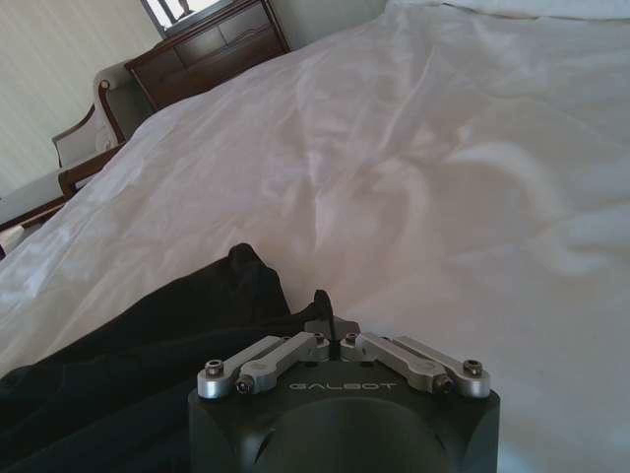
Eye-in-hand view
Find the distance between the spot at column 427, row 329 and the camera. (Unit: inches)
8.8 in.

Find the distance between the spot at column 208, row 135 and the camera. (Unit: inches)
33.6 in.

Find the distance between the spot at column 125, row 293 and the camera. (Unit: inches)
16.6 in.

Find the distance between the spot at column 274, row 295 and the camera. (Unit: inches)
11.8 in.

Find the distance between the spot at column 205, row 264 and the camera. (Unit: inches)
15.9 in.

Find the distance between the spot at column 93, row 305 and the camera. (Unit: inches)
16.8 in.

